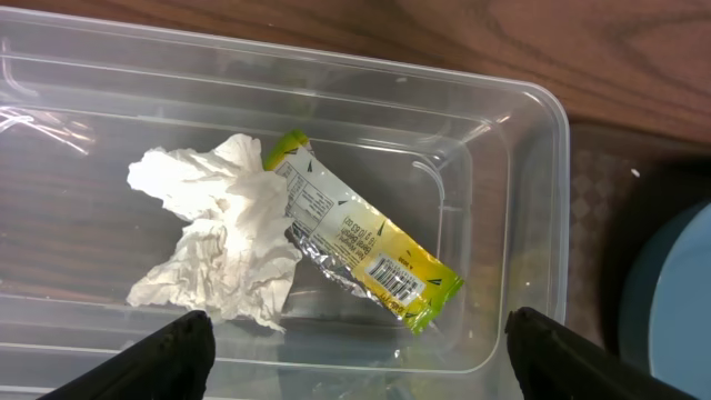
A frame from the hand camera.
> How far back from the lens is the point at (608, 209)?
10.0 inches
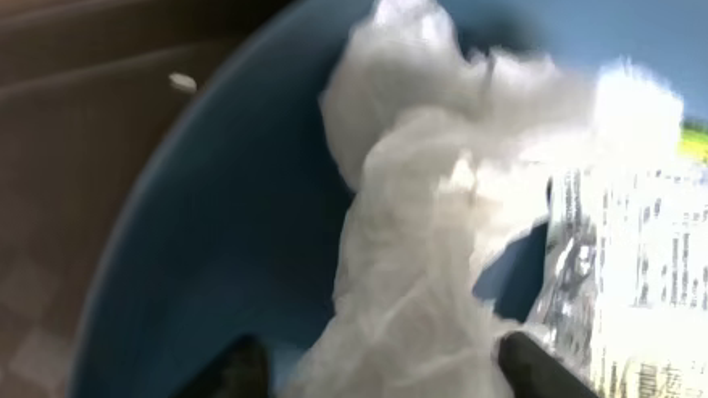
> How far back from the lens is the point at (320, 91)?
4.2 inches
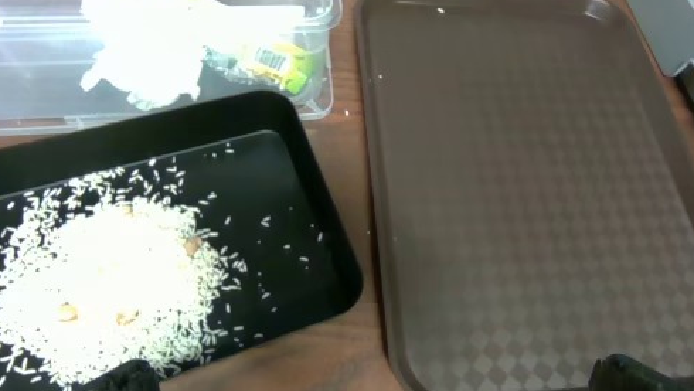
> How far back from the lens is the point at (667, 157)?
16.4 inches
